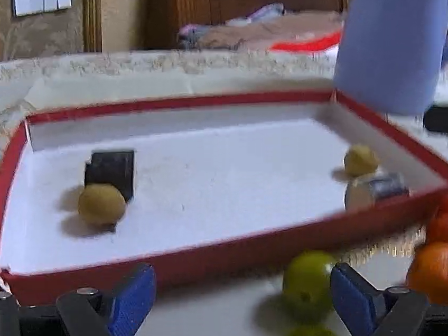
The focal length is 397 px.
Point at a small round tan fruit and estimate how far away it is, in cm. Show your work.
Pixel: (101, 204)
Edges: (101, 183), (101, 228)
Span in pixels = 228 - 183 = 45 px
Physical span ~ 2.7 cm
Depth = focal length * physical span / span in pixels = 397 * 2.7 / 45 = 23.8 cm
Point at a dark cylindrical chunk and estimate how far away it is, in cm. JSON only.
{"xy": [111, 166], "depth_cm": 25.0}
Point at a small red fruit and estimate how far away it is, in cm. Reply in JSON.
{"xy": [444, 225], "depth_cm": 23.9}
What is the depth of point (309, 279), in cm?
18.4
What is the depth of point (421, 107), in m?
0.49
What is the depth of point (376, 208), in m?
0.23
